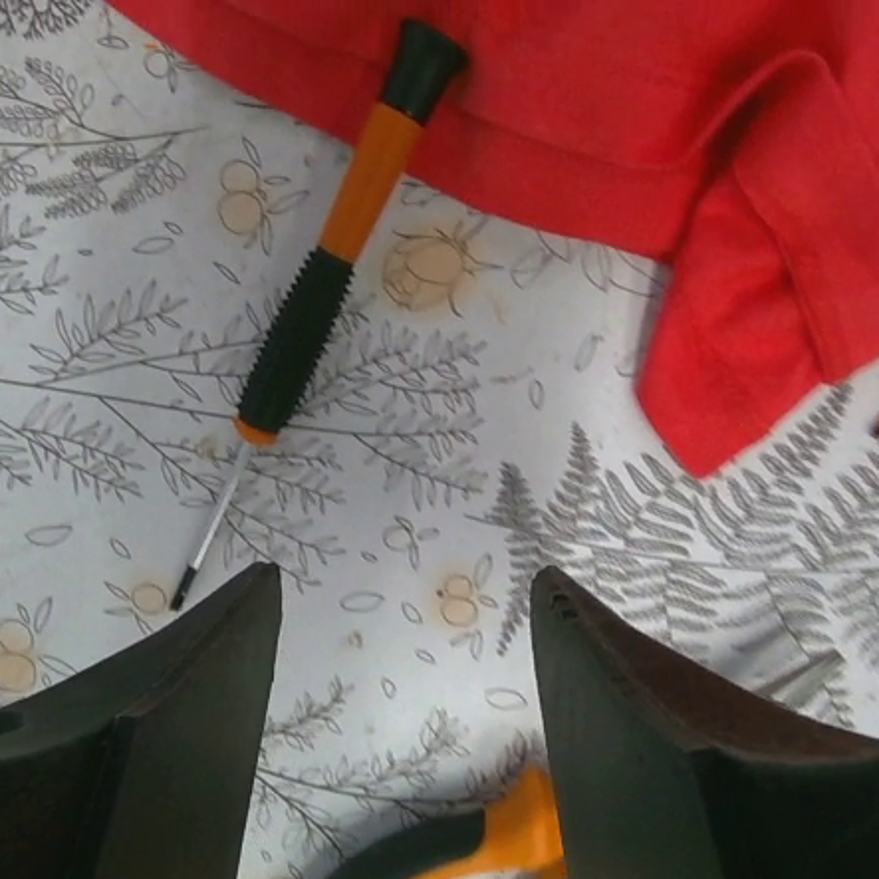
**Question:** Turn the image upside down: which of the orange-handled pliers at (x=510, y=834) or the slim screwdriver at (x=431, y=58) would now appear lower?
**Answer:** The slim screwdriver.

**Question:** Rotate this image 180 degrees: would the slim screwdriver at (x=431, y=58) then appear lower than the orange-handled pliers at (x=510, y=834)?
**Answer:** Yes.

